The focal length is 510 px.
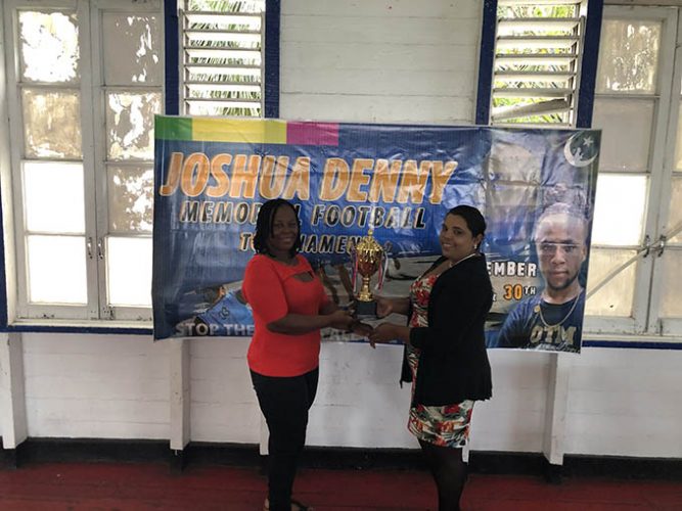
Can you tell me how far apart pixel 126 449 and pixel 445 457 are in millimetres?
1792

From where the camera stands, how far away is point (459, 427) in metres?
1.98

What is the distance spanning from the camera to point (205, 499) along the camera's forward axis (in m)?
2.52

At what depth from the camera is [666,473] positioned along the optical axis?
2752 mm

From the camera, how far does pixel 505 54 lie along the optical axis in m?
2.47

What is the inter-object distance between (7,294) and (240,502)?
1.59 metres

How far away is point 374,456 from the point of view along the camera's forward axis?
278 cm

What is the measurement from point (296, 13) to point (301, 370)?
5.49ft

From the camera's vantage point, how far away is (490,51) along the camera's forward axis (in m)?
2.44

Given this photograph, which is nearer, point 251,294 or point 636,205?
point 251,294

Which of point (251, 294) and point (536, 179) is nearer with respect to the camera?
point (251, 294)

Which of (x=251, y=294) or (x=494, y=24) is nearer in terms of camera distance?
(x=251, y=294)

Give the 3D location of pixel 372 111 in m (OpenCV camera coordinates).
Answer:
(0.16, -0.71, 2.50)

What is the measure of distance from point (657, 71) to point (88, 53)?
2.84m

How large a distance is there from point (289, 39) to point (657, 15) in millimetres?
1813

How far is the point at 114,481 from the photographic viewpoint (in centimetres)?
263

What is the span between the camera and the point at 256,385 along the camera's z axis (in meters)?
2.02

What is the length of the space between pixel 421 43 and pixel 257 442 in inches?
88.7

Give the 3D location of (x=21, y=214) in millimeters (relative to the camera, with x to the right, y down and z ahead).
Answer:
(-1650, -214, 2633)

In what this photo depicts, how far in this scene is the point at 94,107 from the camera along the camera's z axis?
2.57 metres

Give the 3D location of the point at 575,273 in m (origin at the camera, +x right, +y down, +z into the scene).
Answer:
(1.13, 0.09, 2.46)
